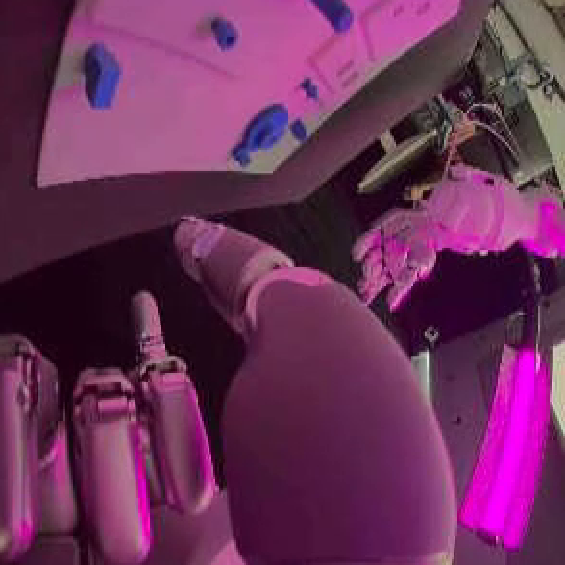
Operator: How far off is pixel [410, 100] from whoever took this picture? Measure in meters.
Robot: 0.57m.
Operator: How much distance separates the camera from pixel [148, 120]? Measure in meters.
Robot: 0.18m.
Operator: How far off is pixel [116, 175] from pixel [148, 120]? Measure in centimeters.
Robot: 6cm.
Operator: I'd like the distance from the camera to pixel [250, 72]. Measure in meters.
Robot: 0.21m.
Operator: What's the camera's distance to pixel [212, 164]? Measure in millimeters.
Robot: 321mm.
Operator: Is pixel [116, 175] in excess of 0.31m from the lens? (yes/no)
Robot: No.
